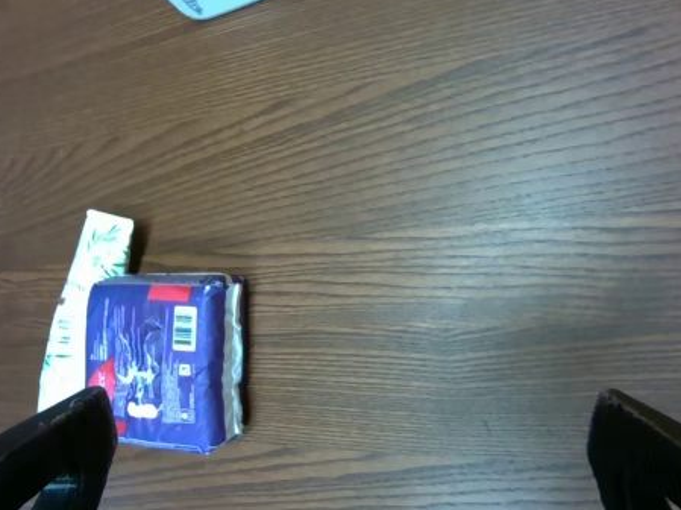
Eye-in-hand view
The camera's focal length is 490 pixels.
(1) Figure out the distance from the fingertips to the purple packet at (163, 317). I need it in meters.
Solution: 0.317
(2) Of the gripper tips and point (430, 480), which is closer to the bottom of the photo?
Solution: point (430, 480)
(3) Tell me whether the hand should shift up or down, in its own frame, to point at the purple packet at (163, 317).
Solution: down
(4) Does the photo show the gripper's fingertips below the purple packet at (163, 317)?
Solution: yes
